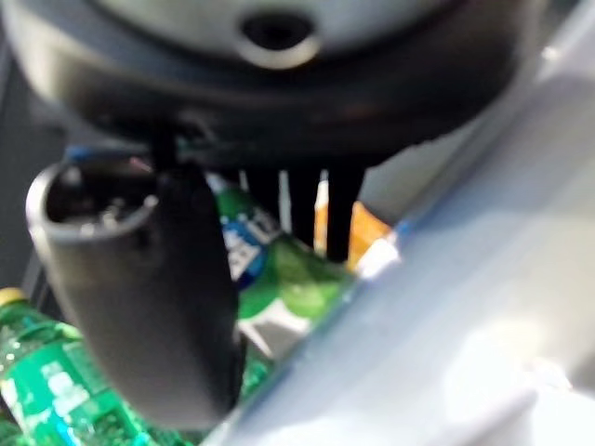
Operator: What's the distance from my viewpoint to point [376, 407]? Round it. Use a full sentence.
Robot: Measured from the camera, point [376, 407] is 7 cm away.
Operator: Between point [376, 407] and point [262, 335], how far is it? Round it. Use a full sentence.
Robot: A straight line from point [262, 335] to point [376, 407] would be 4 cm long.
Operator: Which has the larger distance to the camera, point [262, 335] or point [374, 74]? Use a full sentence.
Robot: In this photo, of point [262, 335] and point [374, 74], the more distant one is point [262, 335].
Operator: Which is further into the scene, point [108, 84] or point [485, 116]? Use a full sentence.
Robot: Measured from the camera, the farther of point [108, 84] and point [485, 116] is point [485, 116].
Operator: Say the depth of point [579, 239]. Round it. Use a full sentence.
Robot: The camera sees point [579, 239] at a depth of 6 cm.
